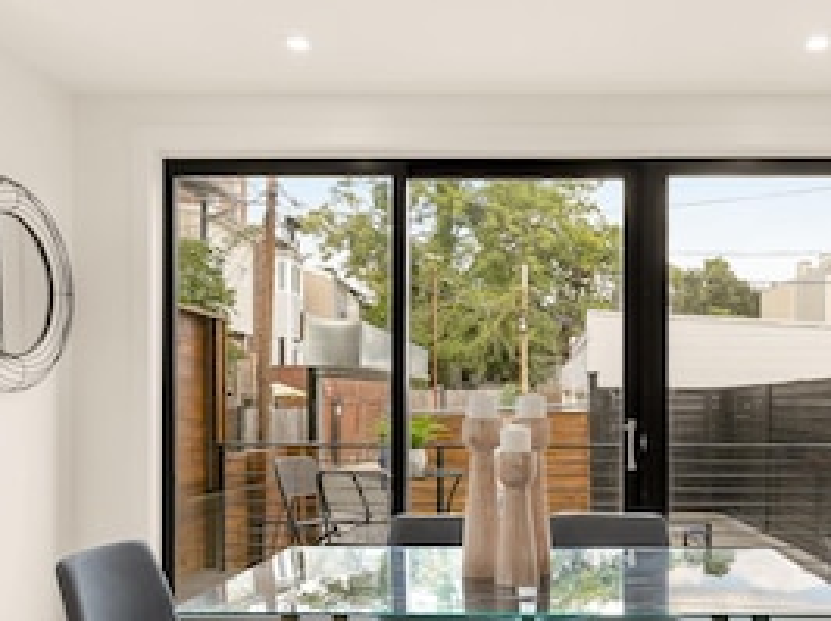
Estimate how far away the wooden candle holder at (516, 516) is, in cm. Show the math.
Edges: (514, 424), (517, 588)
Actual span ≈ 36.4 cm
Span in pixels = √((517 − 514)² + (588 − 424)²) = 164 px
Focal length ≈ 1090 px
Depth = focal length × actual span / span in pixels = 1090 × 36.4 / 164 = 241.9 cm
